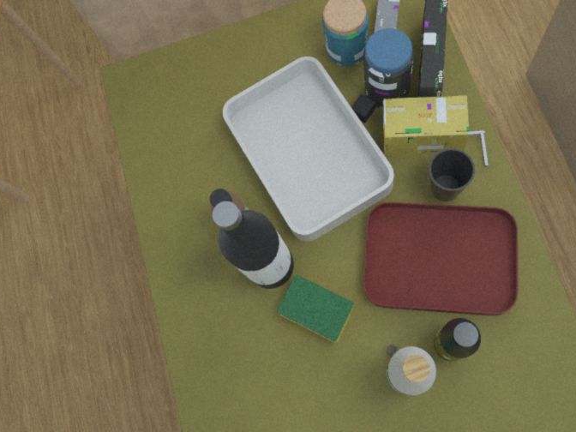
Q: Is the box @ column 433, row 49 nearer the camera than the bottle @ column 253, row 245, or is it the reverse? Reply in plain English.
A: In this photo, of the box @ column 433, row 49 and the bottle @ column 253, row 245, the one closer to the camera is the bottle.
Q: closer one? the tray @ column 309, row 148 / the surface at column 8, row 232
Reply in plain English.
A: Comparing the tray @ column 309, row 148 and the surface at column 8, row 232, the smaller distance from the camera belongs to the tray @ column 309, row 148.
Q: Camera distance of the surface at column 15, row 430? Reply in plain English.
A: The range from the camera to the surface at column 15, row 430 is 65.0 inches.
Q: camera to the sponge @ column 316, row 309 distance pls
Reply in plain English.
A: The picture puts the sponge @ column 316, row 309 at a depth of 36.1 inches.
